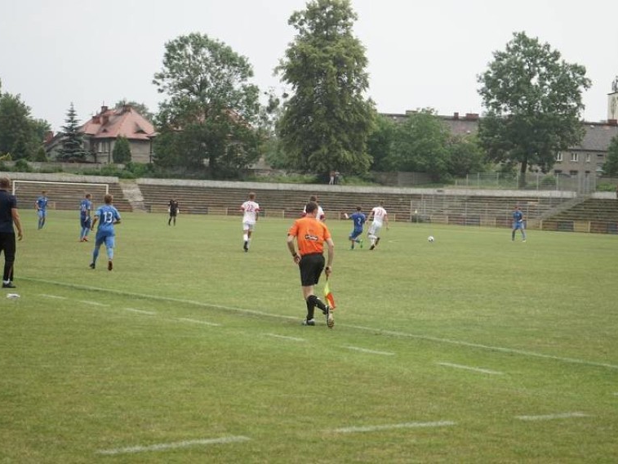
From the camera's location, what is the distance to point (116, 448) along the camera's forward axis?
7173mm

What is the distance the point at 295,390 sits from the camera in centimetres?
963

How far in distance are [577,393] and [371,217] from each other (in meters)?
28.5

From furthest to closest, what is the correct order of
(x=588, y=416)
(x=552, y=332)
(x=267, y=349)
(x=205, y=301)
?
(x=205, y=301) > (x=552, y=332) > (x=267, y=349) > (x=588, y=416)

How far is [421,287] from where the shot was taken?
72.2ft

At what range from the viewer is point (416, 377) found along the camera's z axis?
10537 mm

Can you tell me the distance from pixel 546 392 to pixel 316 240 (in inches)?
226

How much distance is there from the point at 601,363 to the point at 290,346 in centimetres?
391

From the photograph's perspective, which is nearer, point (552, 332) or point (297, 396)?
point (297, 396)

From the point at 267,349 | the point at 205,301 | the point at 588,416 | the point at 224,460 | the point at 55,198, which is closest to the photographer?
the point at 224,460

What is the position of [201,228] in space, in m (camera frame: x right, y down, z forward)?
(-5.94, -0.20, 53.90)

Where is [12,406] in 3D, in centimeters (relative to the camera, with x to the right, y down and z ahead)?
(-256, 151, 848)

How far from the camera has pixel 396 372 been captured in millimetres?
10875

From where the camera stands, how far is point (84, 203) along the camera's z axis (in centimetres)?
3780

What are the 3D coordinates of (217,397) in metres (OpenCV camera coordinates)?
(-0.85, 1.55, 9.14)

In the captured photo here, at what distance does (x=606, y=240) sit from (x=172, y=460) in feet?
174

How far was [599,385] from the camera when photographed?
10590 mm

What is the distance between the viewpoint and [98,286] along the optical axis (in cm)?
1988

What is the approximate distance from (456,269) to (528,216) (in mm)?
51571

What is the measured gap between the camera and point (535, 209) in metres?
79.0

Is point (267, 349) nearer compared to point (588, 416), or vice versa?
point (588, 416)

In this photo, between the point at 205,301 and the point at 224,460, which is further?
the point at 205,301

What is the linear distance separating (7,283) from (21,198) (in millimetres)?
63392
